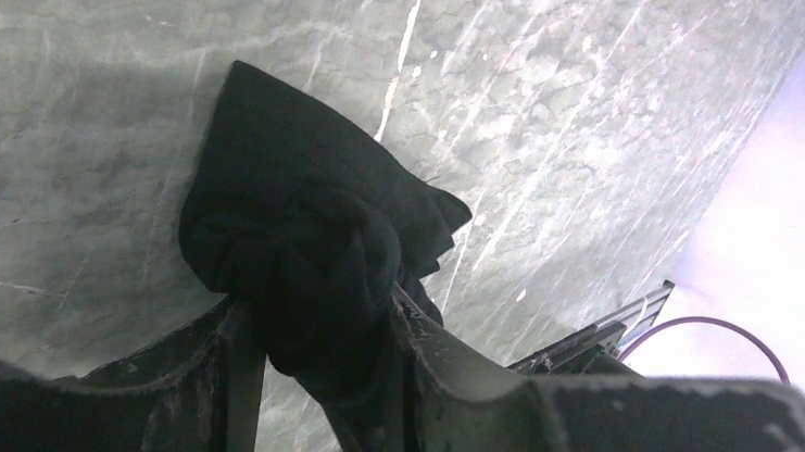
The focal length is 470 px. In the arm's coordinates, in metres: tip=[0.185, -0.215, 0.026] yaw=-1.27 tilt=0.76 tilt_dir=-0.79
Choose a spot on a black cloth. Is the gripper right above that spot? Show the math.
Black cloth: at (314, 225)
Going straight down, the gripper lands at: (323, 284)
Offset right in the image ≈ -0.007 m
Offset up in the image ≈ 0.027 m
Image right, in the arm's axes = (cos(yaw), sin(yaw)) = (cos(-1.27), sin(-1.27)) = (0.296, -0.955)
Image up, in the arm's axes = (-sin(yaw), cos(yaw)) = (0.955, 0.296)
Move = offset right * image right + offset up * image up = -0.007 * (0.296, -0.955) + 0.027 * (0.955, 0.296) = (0.024, 0.015) m
New position = tip + move = (0.185, -0.215) + (0.024, 0.015) = (0.209, -0.200) m
Length of the move = sqrt(0.024^2 + 0.015^2) = 0.028 m
Lined up (within 0.02 m)? 0.028 >= 0.02, so no
